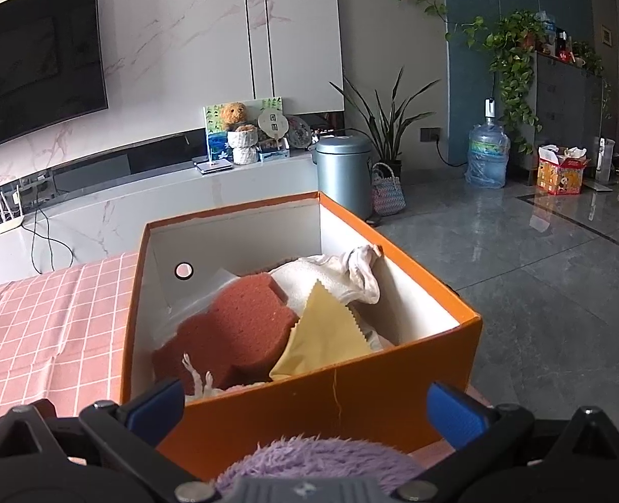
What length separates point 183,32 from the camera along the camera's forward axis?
1.48 m

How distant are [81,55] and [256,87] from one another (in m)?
0.85

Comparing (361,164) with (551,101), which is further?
(551,101)

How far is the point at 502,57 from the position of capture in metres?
2.04

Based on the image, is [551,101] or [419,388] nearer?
[419,388]

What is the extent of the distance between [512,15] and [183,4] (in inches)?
80.79

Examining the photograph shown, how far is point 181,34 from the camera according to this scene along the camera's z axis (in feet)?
4.86

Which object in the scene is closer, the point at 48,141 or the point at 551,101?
the point at 48,141

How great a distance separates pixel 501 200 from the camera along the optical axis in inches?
78.76

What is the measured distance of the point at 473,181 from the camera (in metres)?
2.27

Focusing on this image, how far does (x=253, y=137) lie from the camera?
5.424ft

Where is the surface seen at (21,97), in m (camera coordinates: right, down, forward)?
(-1.242, -0.721, 1.195)

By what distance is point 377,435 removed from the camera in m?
0.21

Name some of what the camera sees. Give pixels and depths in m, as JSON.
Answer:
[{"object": "purple fluffy plush", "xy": [313, 457], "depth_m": 0.117}]

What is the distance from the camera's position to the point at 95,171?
5.145 ft

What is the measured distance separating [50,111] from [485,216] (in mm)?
2114

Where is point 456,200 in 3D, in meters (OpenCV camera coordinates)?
(0.817, -0.299, 1.993)

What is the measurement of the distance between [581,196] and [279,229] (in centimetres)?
257.5
